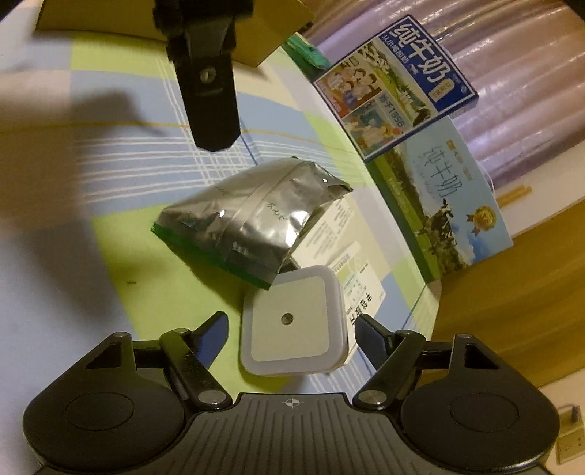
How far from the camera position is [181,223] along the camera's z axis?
0.476 feet

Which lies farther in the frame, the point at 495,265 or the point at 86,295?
the point at 495,265

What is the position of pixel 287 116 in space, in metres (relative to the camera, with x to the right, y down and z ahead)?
(-0.005, -0.188, 0.344)

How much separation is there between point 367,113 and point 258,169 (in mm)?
406

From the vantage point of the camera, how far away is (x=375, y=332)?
10.5 cm

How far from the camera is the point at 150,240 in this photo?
0.444ft

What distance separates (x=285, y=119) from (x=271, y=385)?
313 millimetres

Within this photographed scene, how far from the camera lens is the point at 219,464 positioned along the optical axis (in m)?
0.036

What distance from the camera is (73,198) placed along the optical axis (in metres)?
0.106

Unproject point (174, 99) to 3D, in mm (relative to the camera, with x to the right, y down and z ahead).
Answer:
(-101, -132, 192)

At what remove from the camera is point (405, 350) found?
7.9 cm

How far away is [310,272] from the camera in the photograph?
0.468ft

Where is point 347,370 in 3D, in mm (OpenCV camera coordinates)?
(47, 101, 214)

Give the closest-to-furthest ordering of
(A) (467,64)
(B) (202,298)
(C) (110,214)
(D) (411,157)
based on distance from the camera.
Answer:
(C) (110,214) < (B) (202,298) < (D) (411,157) < (A) (467,64)

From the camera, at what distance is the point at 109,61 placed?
0.481 ft

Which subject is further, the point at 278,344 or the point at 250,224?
the point at 250,224

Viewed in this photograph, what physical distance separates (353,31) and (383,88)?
1.216 metres

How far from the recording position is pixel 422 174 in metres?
0.456

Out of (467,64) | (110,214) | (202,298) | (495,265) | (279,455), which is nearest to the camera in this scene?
(279,455)

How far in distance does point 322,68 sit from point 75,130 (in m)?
0.543

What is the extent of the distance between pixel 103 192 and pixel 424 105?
0.518 m

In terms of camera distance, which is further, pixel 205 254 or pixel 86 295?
pixel 205 254

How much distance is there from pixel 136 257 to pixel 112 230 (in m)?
0.020
